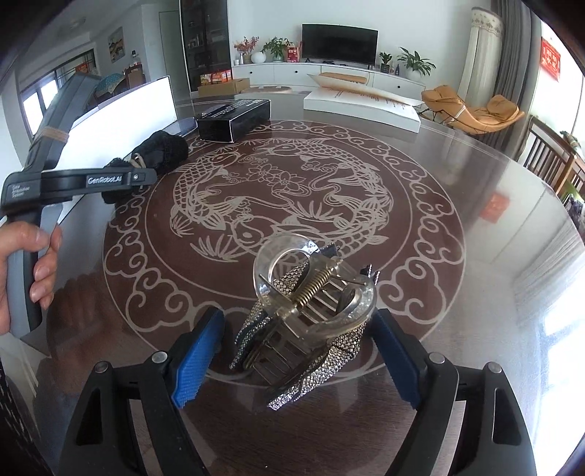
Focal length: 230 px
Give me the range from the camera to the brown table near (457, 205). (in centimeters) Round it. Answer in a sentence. The photo places the brown table near (457, 205) at a depth of 19 centimetres.
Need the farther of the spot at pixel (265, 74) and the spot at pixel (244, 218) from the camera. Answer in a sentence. When the spot at pixel (265, 74) and the spot at pixel (244, 218) are compared by camera distance, the farther is the spot at pixel (265, 74).
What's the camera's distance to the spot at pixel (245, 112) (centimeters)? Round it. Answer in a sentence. Relative to the camera, the spot at pixel (245, 112) sits at a depth of 25 centimetres.
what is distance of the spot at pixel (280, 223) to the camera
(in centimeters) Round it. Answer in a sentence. The camera sees the spot at pixel (280, 223) at a depth of 17 centimetres.
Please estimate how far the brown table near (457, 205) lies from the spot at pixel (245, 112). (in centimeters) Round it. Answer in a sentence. The vector from the brown table near (457, 205) to the spot at pixel (245, 112) has a length of 28 centimetres.
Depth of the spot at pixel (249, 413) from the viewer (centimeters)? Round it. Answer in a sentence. In camera coordinates, the spot at pixel (249, 413) has a depth of 9 centimetres.
